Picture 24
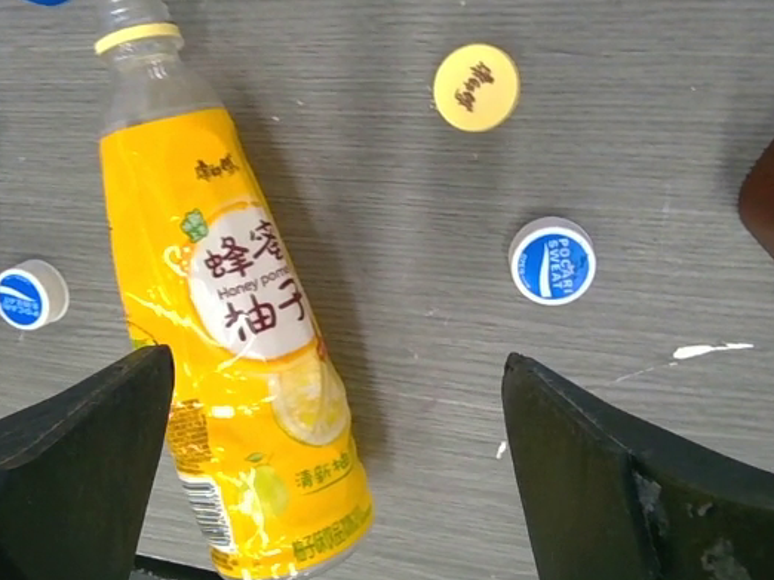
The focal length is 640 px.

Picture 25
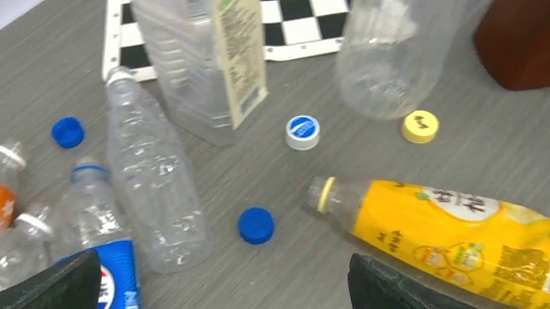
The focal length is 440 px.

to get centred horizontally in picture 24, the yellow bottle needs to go right.
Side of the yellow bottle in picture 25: right.
